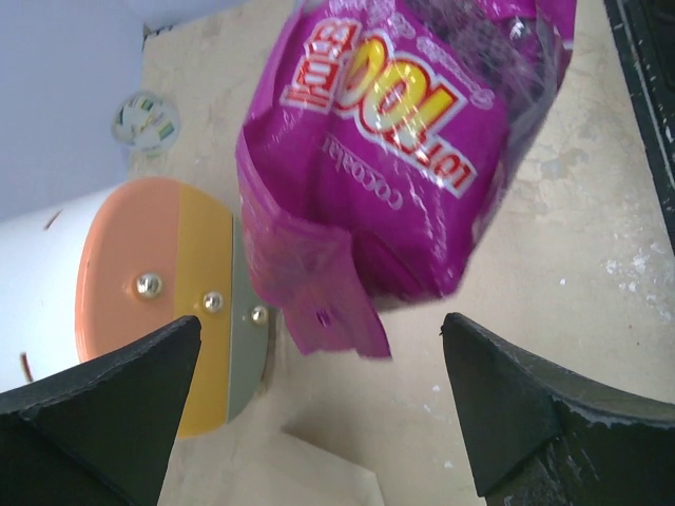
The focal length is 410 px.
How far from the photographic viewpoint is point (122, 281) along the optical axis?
30.1 cm

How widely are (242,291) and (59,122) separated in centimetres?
41.0

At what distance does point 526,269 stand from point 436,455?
0.208 meters

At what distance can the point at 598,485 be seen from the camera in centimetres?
6.3

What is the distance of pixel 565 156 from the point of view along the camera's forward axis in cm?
43.7

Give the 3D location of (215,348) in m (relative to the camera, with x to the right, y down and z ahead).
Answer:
(-0.119, 0.086, 0.383)

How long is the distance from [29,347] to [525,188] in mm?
468

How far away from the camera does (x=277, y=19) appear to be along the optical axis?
64.4 centimetres

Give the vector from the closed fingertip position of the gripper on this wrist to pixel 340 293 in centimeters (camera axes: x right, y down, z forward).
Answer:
(0.8, -1.6, -5.1)

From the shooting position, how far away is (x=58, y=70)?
597mm

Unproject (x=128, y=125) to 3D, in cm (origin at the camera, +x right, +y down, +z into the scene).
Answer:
(-34.6, -21.1, 65.5)

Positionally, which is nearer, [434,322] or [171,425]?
[171,425]

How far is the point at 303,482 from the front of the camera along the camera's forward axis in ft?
1.132

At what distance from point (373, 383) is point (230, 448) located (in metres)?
0.191

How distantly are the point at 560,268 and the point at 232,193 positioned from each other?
1.394 ft

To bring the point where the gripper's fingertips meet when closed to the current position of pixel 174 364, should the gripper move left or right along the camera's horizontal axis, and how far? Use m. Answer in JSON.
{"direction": "left", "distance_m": 0.043}

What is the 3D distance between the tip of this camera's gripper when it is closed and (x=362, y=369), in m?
0.320

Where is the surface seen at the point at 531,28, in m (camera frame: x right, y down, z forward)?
(0.052, -0.063, 0.112)

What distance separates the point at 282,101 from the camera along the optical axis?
0.280 feet

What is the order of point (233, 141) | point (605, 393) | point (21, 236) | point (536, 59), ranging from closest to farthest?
point (605, 393), point (536, 59), point (21, 236), point (233, 141)

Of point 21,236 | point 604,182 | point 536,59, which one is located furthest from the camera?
point 604,182

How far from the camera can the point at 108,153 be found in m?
0.657

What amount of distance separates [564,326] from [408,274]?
0.378 metres

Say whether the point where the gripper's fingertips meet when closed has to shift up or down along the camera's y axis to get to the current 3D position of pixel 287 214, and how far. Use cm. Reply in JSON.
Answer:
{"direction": "up", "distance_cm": 3.3}

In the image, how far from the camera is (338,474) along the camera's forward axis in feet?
1.310

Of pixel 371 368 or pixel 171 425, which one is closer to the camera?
pixel 171 425

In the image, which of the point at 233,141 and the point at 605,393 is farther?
the point at 233,141
